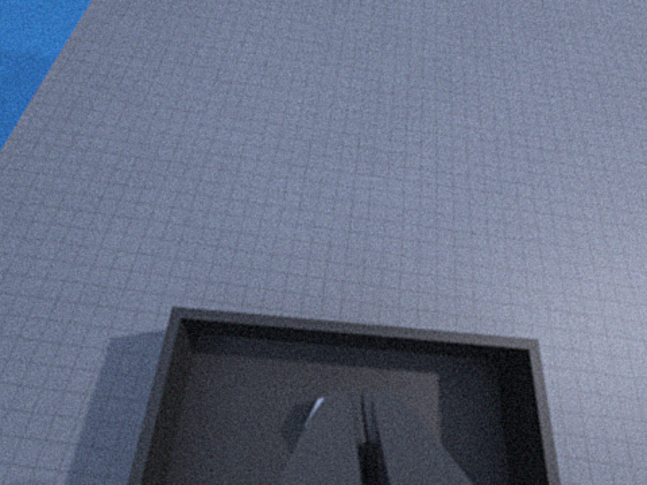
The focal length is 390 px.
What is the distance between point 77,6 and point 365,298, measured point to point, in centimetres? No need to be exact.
Approximately 207 cm.

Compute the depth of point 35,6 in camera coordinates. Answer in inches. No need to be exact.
65 in from the camera.

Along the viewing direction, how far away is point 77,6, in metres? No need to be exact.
Its depth is about 1.67 m.

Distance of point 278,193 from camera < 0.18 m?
Nope.

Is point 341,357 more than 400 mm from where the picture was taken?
Nope.

